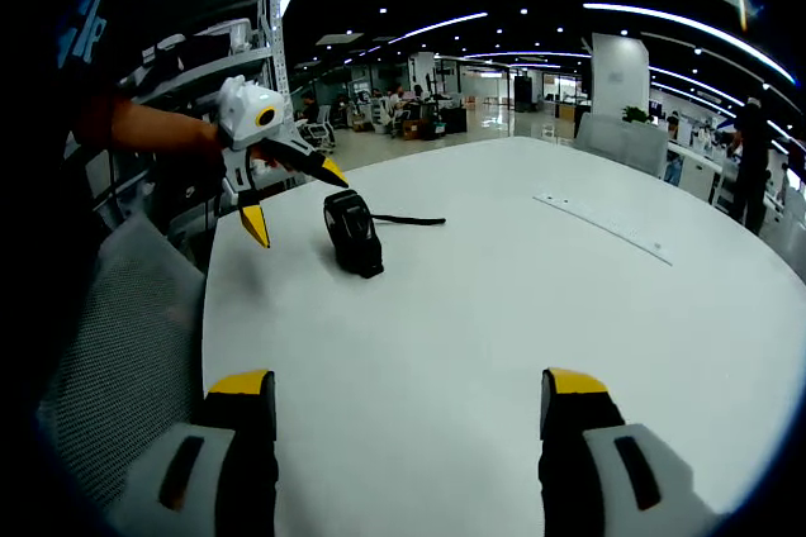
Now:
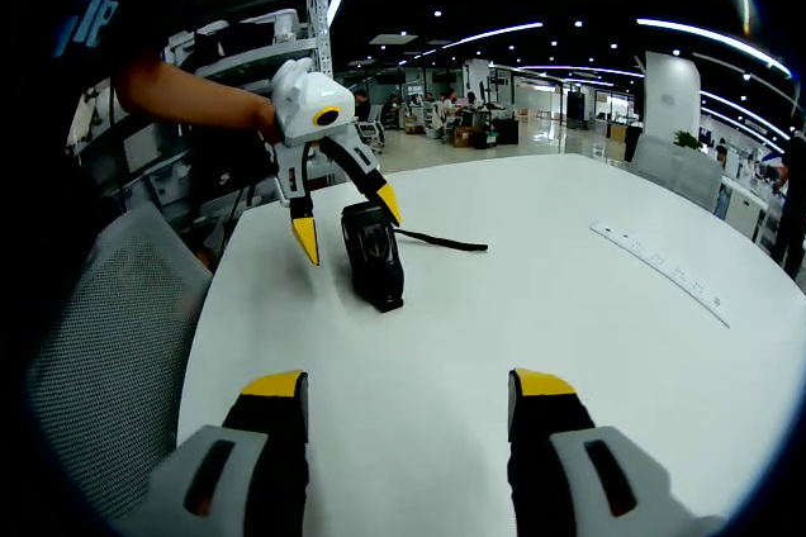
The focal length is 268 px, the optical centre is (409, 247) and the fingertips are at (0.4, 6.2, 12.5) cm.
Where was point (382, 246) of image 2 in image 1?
[362, 223]
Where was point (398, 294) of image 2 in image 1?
[379, 261]
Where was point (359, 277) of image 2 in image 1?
[342, 254]
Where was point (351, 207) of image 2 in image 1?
[331, 196]
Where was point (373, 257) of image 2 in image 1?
[356, 232]
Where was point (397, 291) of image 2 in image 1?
[377, 259]
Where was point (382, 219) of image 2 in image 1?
[359, 202]
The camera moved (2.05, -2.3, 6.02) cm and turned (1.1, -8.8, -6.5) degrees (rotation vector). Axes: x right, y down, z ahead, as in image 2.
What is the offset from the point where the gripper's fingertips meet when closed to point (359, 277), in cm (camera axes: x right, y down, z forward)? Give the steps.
Match in image 1: (342, 254)
Lens distortion: small
Without the rotation = (342, 254) rotated by (-1.1, 8.8, 6.5) degrees = (384, 254)
Parallax in x = 384 - 359 = 25 px
Pixels from centre = 384 - 409 = -25 px
Depth = (focal length · move right - pixels from centre · move ahead) / parallax = (268 · 2.05 - (-25) · 6.02) / 25 = (549.4 - (-150.5)) / 25 = 699.9 / 25 = 28.0 cm
Right of the camera ≈ -5.3 cm
Down from the camera ≈ 3.3 cm
Offset = (right, down, depth) - fingertips = (-5.3, 3.3, 28.0) - (0.4, 6.2, 12.5) = (-5.7, -2.9, 15.5) cm
Between the fingers? no
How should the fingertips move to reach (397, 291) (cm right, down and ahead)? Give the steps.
Match in image 1: (377, 259)
Lens distortion: small
Without the rotation = (377, 259) rotated by (-1.1, 8.8, 6.5) degrees = (417, 263)
Parallax in y = 263 - 291 = -28 px
Pixels from centre = 263 - 247 = 16 px
Depth = (focal length · move down - pixels from centre · move ahead) / parallax = (268 · (-2.3) - 16 · 6.02) / (-28) = (-616.4 - 96.32) / (-28) = -712.72 / (-28) = 25.5 cm
Right of the camera = (x - centre x) · depth / focal length = (397 - 409) · 25.5 / 268 = -1.1 cm
Down from the camera = (y - centre y) · depth / focal length = (291 - 247) · 25.5 / 268 = 4.2 cm
Offset = (right, down, depth) - fingertips = (-1.1, 4.2, 25.5) - (0.4, 6.2, 12.5) = (-1.5, -2.0, 13.0) cm
Between the fingers? no
